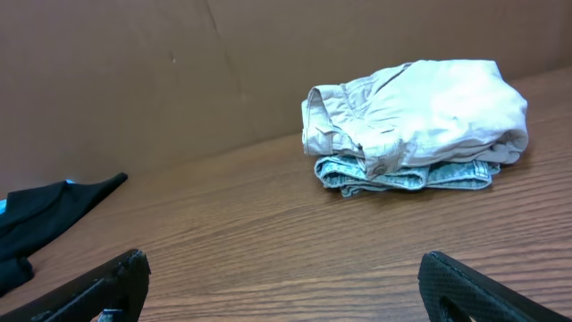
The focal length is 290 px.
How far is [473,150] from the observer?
12.67 inches

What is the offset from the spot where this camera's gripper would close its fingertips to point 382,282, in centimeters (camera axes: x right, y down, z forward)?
(9.4, 8.0, 17.7)

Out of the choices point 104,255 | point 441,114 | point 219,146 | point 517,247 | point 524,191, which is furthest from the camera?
point 219,146

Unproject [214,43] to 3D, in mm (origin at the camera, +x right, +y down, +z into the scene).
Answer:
(-126, -215, 533)

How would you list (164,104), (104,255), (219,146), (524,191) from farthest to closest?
1. (219,146)
2. (164,104)
3. (104,255)
4. (524,191)

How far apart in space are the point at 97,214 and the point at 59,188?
188 millimetres

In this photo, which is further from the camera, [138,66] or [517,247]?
[138,66]

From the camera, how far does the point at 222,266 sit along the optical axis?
0.35 meters

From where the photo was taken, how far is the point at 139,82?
0.57 metres

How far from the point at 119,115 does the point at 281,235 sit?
46.9 cm

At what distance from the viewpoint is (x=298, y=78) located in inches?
22.44

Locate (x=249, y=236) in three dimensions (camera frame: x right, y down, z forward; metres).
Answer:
(-0.044, 0.101, 0.383)

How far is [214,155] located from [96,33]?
317mm

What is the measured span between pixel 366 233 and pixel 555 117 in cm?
33.6

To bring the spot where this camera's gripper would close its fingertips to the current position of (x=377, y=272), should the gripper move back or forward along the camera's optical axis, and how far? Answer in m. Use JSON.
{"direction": "forward", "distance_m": 0.188}

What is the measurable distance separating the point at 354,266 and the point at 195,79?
45.7cm

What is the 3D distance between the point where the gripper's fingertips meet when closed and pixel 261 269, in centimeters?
25.1

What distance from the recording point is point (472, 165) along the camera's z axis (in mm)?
331

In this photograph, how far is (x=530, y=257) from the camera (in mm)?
250

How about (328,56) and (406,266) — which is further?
(328,56)

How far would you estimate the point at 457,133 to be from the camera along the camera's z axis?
0.32 meters

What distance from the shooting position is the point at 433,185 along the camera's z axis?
34.5 centimetres

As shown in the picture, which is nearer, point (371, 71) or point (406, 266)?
point (406, 266)

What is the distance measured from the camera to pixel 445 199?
1.108ft

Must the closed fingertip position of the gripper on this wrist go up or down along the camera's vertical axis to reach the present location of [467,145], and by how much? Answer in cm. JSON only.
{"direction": "up", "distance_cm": 5.1}

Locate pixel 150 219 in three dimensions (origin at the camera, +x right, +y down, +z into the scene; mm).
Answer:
(-229, 103, 498)

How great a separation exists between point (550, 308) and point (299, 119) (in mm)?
479
